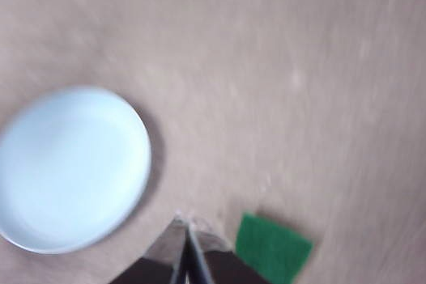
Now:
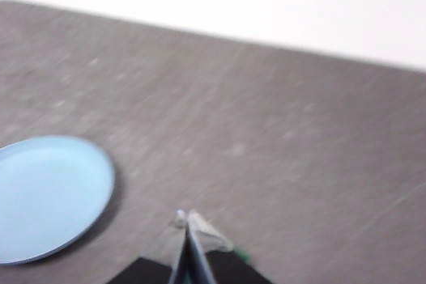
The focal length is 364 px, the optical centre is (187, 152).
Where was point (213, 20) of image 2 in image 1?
out of view
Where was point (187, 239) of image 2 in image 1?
on the gripper
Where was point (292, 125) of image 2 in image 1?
[369, 33]
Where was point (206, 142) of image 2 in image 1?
[255, 73]
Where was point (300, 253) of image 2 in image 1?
[376, 220]
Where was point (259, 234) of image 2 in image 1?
[326, 197]
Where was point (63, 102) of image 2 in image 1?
[83, 35]
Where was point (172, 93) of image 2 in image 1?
[207, 4]
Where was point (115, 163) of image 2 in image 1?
[150, 113]
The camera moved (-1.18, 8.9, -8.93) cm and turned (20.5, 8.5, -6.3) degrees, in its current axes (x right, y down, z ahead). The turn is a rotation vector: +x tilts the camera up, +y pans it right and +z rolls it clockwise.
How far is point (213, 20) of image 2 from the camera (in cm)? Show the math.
Match in image 1: out of view, so can't triangulate
Estimated depth ≈ 79.5 cm
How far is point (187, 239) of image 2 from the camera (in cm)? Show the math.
Match in image 1: it moves with the camera, so can't triangulate
Estimated depth ≈ 11.3 cm
